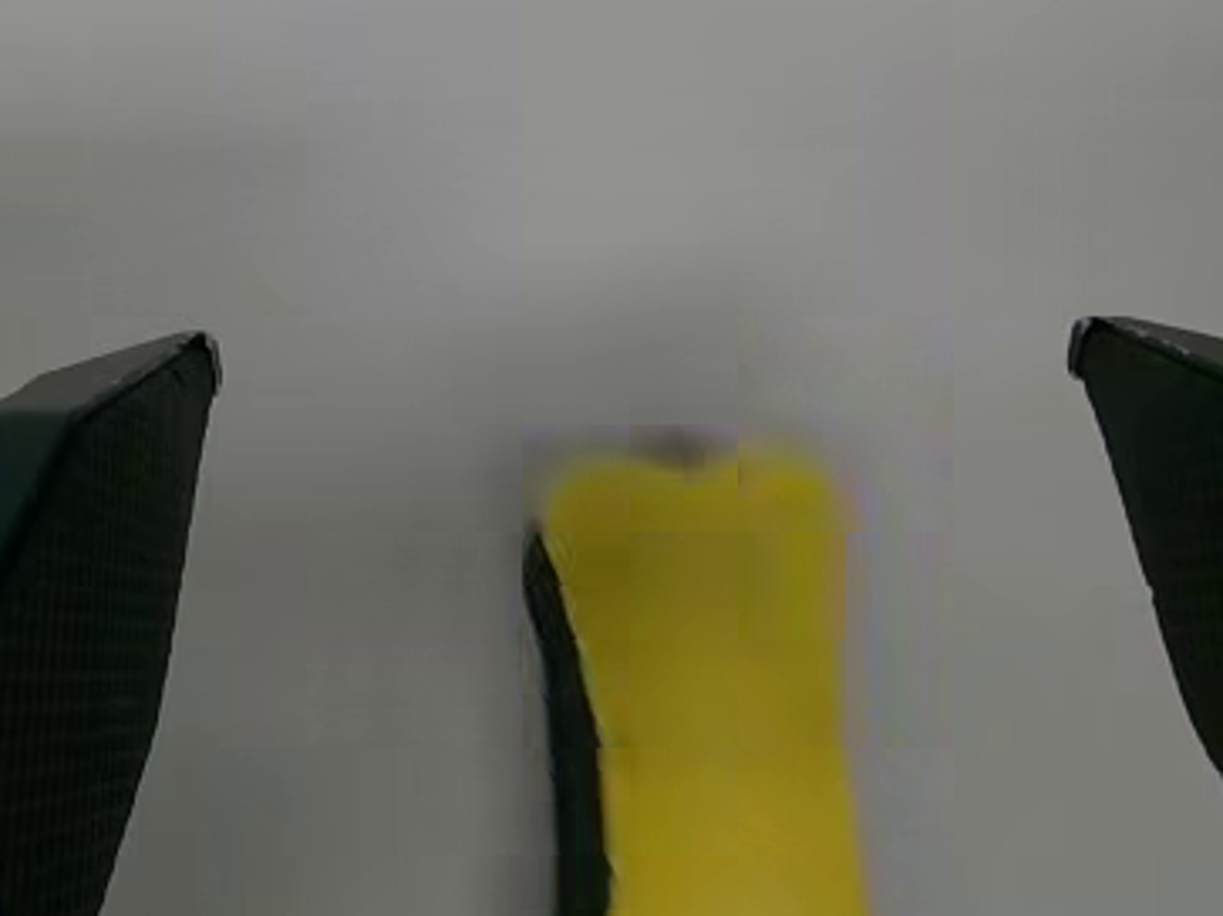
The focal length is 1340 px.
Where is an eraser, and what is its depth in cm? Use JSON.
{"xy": [712, 752], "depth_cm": 15.5}
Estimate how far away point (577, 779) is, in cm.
15.7
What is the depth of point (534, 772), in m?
0.17
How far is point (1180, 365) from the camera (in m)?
0.09
